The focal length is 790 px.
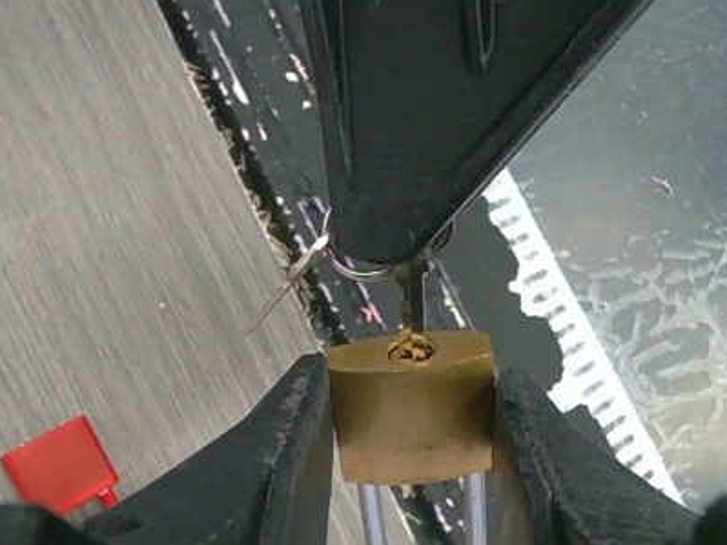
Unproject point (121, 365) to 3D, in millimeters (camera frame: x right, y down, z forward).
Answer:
(-102, 39, 339)

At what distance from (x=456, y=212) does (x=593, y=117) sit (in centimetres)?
36.7

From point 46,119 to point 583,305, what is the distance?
0.28 meters

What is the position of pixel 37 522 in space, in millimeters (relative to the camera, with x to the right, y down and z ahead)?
(-17, 13, 41)

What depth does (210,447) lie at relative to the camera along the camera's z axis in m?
0.10

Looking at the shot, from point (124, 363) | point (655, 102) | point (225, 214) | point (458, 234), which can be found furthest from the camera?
point (655, 102)

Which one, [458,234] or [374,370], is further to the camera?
[458,234]

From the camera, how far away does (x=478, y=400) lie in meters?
0.14

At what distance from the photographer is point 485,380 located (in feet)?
0.45

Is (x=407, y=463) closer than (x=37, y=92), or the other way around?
(x=407, y=463)

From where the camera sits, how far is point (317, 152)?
1.297 feet

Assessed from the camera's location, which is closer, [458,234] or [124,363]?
[124,363]

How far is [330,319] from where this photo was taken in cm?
37.6

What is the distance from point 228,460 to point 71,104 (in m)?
0.31

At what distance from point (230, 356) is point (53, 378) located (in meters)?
0.07

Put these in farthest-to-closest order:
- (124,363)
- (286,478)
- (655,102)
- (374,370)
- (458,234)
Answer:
(655,102), (458,234), (124,363), (374,370), (286,478)

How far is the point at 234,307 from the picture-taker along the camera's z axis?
0.36m

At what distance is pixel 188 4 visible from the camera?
394 millimetres

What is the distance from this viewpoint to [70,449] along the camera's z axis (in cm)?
30.7

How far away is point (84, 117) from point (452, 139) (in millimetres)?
292

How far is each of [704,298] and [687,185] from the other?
0.231 ft

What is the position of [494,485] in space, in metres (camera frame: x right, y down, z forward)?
(0.023, 0.037, 0.135)

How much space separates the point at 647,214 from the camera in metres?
0.45
